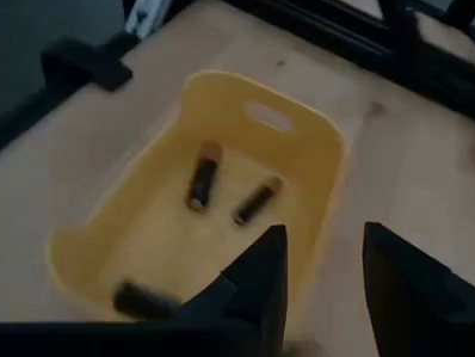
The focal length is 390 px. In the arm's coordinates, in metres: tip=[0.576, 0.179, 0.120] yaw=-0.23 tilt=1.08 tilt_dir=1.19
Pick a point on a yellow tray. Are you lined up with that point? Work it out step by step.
Yellow tray: at (208, 202)
Spot straight below the gripper: (241, 354)
Error right in the image ≈ -0.028 m
Error up in the image ≈ 0.083 m
Image right, in the arm's axes = (cos(yaw), sin(yaw)) = (cos(-0.23), sin(-0.23)) = (0.974, -0.228)
Image up, in the arm's axes = (-sin(yaw), cos(yaw)) = (0.228, 0.974)
Move = error right · image right + error up · image up = -0.028 · (0.974, -0.228) + 0.083 · (0.228, 0.974) = (-0.008, 0.087) m
New position = tip + move = (0.576, 0.179) + (-0.008, 0.087) = (0.568, 0.266) m
Length of the move = √((-0.008)² + 0.087²) = 0.087 m
Lined up (within 0.02 m)? 0.087 ≥ 0.02, so no
